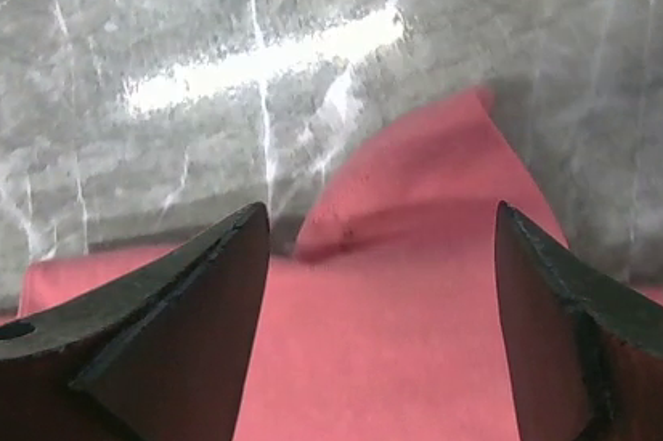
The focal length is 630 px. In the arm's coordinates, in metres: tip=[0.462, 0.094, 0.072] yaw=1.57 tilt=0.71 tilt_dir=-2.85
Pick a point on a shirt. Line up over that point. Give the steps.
Shirt: pixel (419, 154)
Going straight down, the gripper lands at: (422, 173)
Gap right in the image: about -0.001 m
Gap up in the image: about 0.006 m
Image right, in the arm's axes = (cos(yaw), sin(yaw)) = (cos(1.57), sin(1.57)) = (0.001, 1.000)
Image up, in the arm's axes = (-sin(yaw), cos(yaw)) = (-1.000, 0.001)
Move = gap right * image right + gap up * image up = -0.001 * (0.001, 1.000) + 0.006 * (-1.000, 0.001) = (-0.006, -0.001) m
Goal = tip + move = (0.462, 0.094) + (-0.006, -0.001) = (0.456, 0.093) m
Length of the move = sqrt((-0.006)^2 + (-0.001)^2) = 0.006 m
Lined up to begin with (within 0.02 m)? 0.006 < 0.02, so yes
